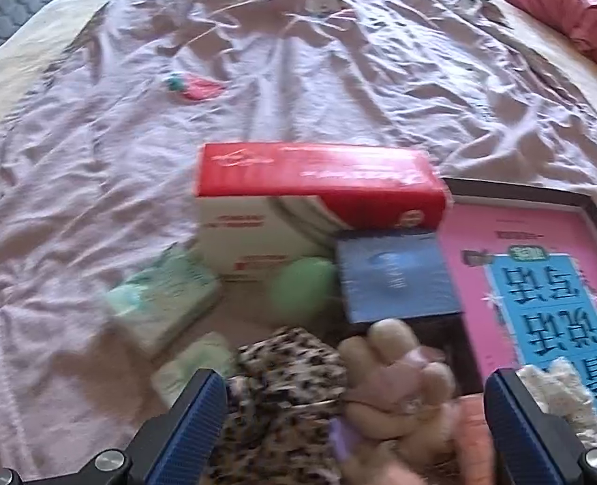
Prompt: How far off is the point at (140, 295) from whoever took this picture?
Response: 266 mm.

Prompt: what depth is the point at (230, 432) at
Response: 197 mm.

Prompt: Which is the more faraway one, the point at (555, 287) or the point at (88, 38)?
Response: The point at (88, 38).

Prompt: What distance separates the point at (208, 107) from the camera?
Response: 462 mm.

